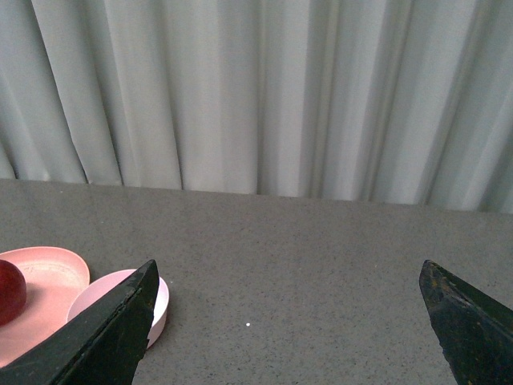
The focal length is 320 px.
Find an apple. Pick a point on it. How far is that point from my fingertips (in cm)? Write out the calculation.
Where the fingertips would meet: at (281, 268), depth ≈ 10.0 cm
Apple: at (13, 286), depth ≈ 41.9 cm
Ahead = object depth - fingertip depth = 41.9 - 10.0 = 31.9 cm
Right of the fingertips ≈ -33.1 cm
Down from the fingertips ≈ 9.7 cm
Distance = √(ahead² + right² + down²) = √(31.9² + (-33.1)² + 9.7²) = 47.0 cm
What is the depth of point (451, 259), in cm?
54.6
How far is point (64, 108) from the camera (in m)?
0.648
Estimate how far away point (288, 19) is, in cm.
55.2
